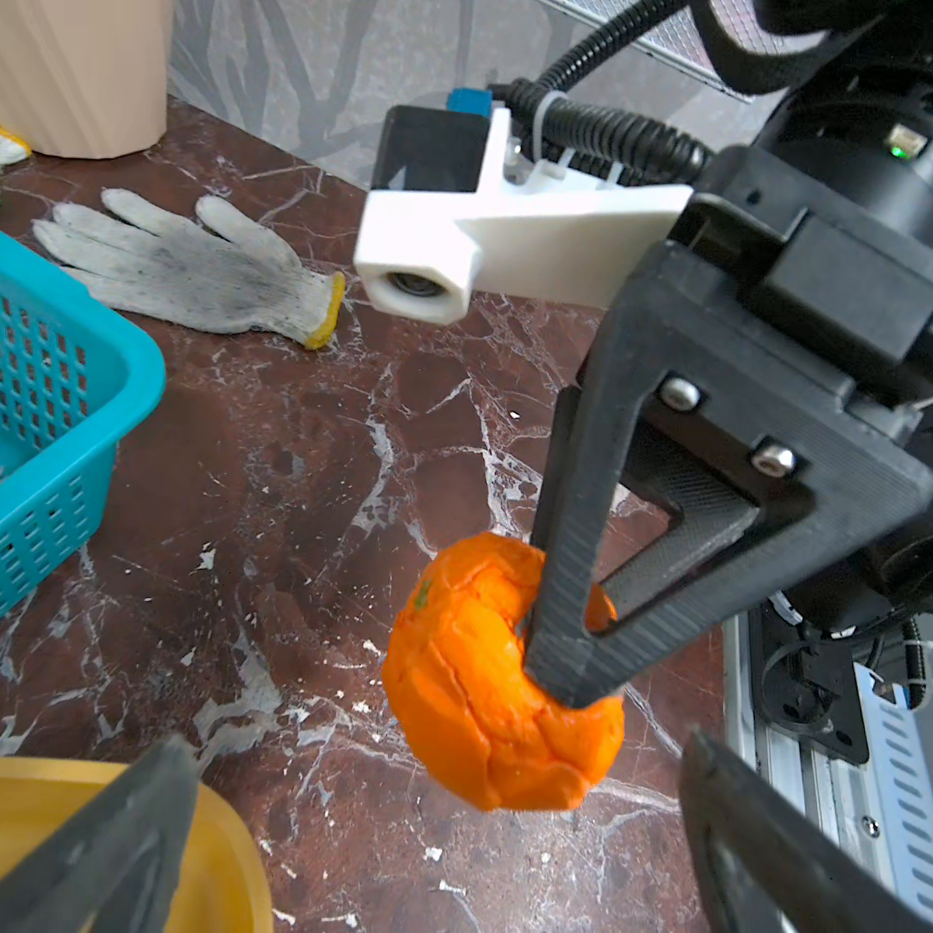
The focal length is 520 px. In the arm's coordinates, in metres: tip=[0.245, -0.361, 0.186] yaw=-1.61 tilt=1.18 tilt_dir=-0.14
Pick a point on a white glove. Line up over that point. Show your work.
White glove: at (160, 267)
Where the gripper would land: (332, 861)
Error right in the image ≈ -0.173 m
Error up in the image ≈ 0.337 m
Image right, in the arm's axes = (cos(yaw), sin(yaw)) = (cos(-1.61), sin(-1.61)) = (-0.039, -0.999)
Image up, in the arm's axes = (-sin(yaw), cos(yaw)) = (0.999, -0.039)
Move = error right * image right + error up * image up = -0.173 * (-0.039, -0.999) + 0.337 * (0.999, -0.039) = (0.343, 0.160) m
New position = tip + move = (0.245, -0.361) + (0.343, 0.160) = (0.588, -0.201) m
Length of the move = sqrt(0.343^2 + 0.160^2) = 0.378 m
Lined up already (within 0.02 m)? 0.378 >= 0.02, so no
